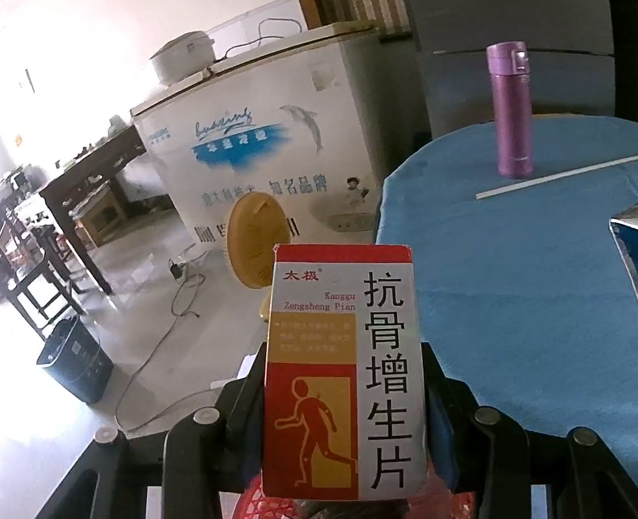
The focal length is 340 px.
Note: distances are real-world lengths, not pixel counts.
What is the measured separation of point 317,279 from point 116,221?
11.253ft

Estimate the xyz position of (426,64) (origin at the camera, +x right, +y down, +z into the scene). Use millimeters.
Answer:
(281, -526, 782)

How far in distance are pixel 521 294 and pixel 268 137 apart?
1079 mm

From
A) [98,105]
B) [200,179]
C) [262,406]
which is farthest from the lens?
[98,105]

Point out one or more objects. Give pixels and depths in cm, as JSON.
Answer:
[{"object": "upright box", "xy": [343, 371], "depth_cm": 9.5}, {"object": "table", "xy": [538, 281], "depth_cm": 32.2}]

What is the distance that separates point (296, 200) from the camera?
1.340m

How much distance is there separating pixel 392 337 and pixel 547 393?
0.233 metres

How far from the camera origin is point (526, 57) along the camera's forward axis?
34.9 cm

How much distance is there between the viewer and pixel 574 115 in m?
0.643

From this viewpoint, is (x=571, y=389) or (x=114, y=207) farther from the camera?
(x=114, y=207)

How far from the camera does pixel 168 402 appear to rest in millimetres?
1122

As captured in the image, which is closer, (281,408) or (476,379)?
(281,408)

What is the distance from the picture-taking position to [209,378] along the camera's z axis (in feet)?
3.818

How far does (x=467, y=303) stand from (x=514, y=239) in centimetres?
12.7

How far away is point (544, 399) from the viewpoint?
22.6 cm

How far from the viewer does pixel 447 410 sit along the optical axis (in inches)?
3.06

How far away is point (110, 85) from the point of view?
6.774 ft

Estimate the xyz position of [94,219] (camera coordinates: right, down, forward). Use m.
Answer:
(-2.091, -0.374, 2.686)
